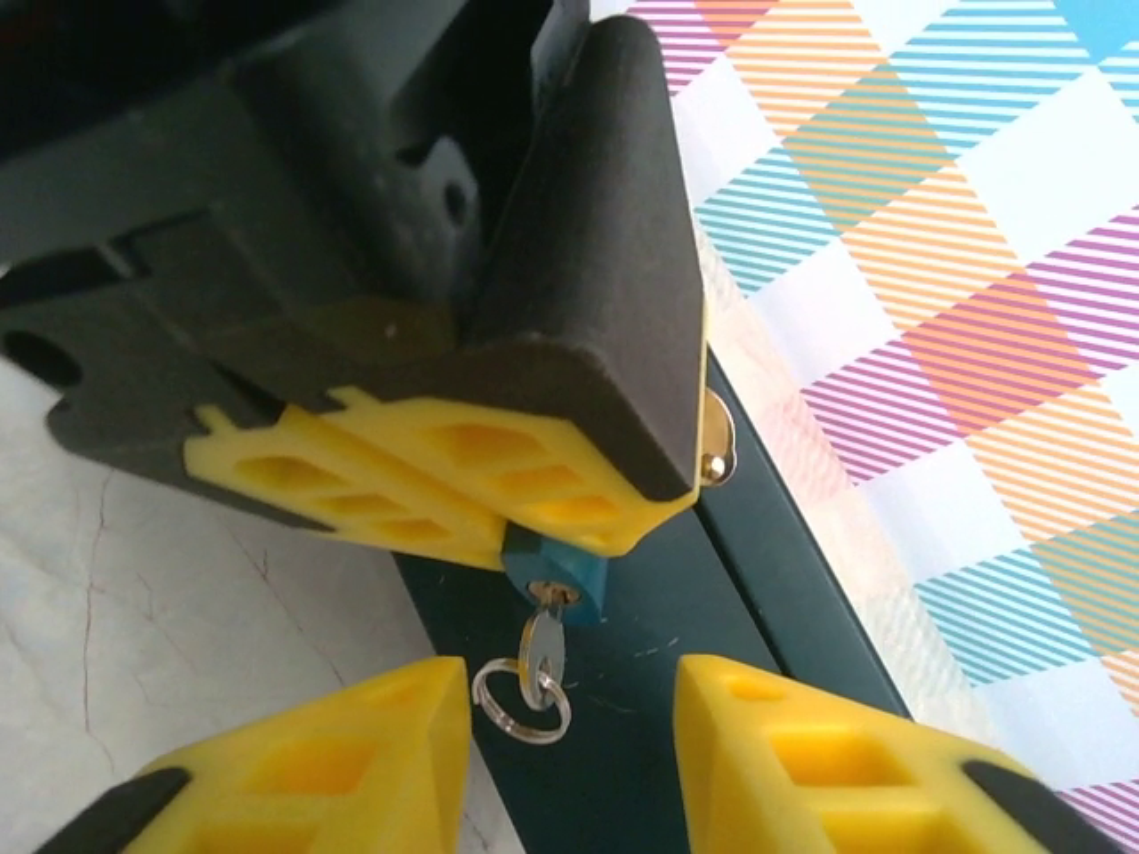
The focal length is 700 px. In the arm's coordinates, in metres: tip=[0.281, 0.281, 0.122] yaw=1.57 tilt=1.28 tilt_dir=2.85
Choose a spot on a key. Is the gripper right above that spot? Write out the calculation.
Key: pixel (541, 643)
Going straight down, the gripper lands at: (229, 820)
Offset right in the picture ≈ 0.004 m
Offset up in the picture ≈ 0.011 m
Picture right, in the arm's axes = (cos(yaw), sin(yaw)) = (cos(1.57), sin(1.57)) = (0.001, 1.000)
Picture up, in the arm's axes = (-sin(yaw), cos(yaw)) = (-1.000, 0.001)
Move = offset right × picture right + offset up × picture up = 0.004 × (0.001, 1.000) + 0.011 × (-1.000, 0.001) = (-0.011, 0.004) m
Goal = tip + move = (0.281, 0.281) + (-0.011, 0.004) = (0.270, 0.285) m
Distance to move = √((-0.011)² + 0.004²) = 0.012 m
Lined up (within 0.02 m)? 0.012 < 0.02, so yes
